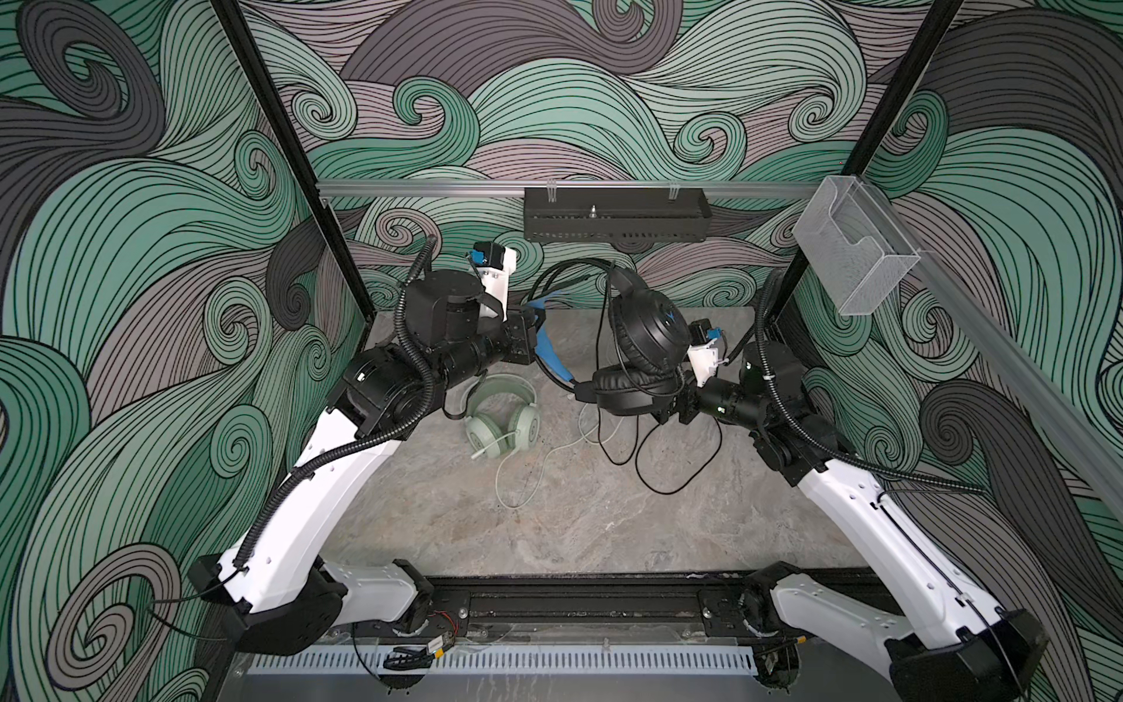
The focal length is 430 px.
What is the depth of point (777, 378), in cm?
51.5
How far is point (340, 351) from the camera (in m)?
1.135
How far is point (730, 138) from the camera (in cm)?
91.6
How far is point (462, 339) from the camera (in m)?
0.426
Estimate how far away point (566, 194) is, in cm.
97.6
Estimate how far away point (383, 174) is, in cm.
97.5
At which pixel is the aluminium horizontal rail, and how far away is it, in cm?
(335, 189), 96.9 cm
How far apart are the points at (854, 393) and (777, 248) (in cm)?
41.7
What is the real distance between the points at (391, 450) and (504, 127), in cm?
74.9
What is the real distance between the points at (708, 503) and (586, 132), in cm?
82.2
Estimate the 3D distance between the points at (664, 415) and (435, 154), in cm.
74.8
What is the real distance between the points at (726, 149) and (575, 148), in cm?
33.4
